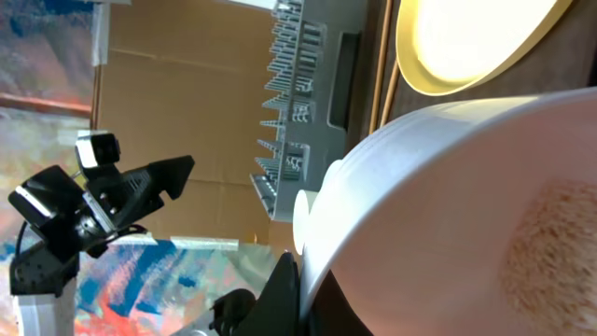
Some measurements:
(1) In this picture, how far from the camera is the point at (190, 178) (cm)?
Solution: 100.9 cm.
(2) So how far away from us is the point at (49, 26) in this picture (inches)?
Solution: 35.3 in.
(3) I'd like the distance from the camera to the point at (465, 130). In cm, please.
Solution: 6.1 cm.
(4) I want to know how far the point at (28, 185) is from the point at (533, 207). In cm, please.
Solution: 52.6 cm.
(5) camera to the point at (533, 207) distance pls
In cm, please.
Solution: 11.4 cm.
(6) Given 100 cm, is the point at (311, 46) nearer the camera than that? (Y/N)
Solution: Y.
